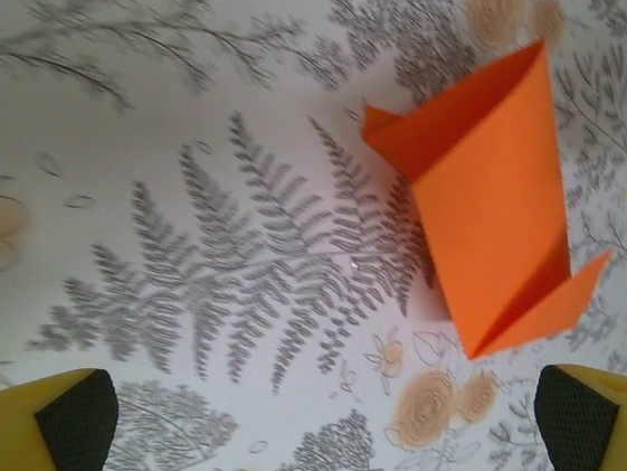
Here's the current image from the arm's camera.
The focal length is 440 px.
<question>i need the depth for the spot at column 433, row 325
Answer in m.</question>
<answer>It's 0.208 m away.</answer>
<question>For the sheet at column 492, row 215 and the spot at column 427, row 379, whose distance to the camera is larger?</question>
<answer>The spot at column 427, row 379 is more distant.</answer>
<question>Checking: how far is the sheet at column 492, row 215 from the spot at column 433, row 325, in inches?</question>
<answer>It comes to 2.6 in.</answer>
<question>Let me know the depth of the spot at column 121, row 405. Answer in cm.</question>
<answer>Somewhere near 13.6 cm.</answer>
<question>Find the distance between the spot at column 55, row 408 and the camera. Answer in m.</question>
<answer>Roughly 0.076 m from the viewpoint.</answer>
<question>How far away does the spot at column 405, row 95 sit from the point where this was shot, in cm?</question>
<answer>The depth is 17.6 cm.</answer>
